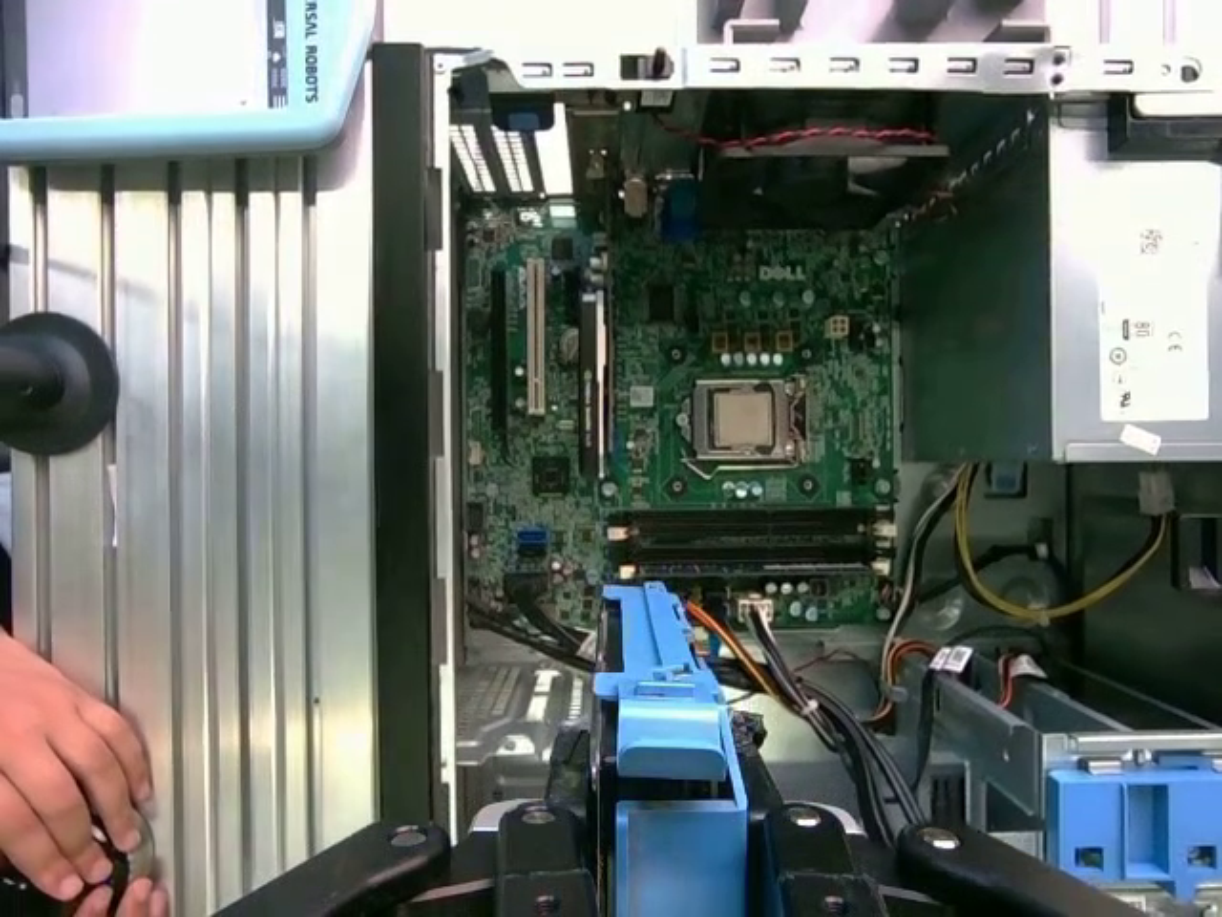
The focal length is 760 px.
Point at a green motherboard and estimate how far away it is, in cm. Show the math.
Position in the image: (694, 390)
Edge pixels: (466, 415), (894, 422)
Apparent size = sqrt((894 - 466)^2 + (422 - 415)^2) = 428 px
Real size: about 24.3 cm
Depth = focal length * real size / apparent size = 760 * 24.3 / 428 = 43.1 cm
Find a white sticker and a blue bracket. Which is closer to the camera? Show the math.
White sticker: pixel (1156, 276), depth: about 29.1 cm
Blue bracket: pixel (680, 849), depth: about 12.0 cm
Depths: 12.0 < 29.1
Closer to the camera: blue bracket
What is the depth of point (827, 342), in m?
0.43
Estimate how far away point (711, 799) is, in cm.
12.9
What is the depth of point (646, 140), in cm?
33.9
